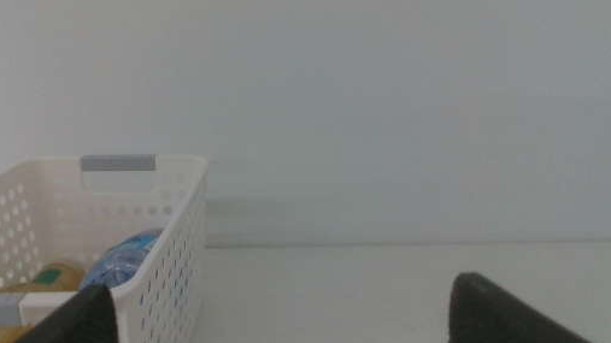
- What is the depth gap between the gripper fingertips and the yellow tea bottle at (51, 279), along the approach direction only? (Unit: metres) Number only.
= 0.328
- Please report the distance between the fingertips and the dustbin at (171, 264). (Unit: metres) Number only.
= 0.263
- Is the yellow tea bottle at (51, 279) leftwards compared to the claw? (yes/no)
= Yes
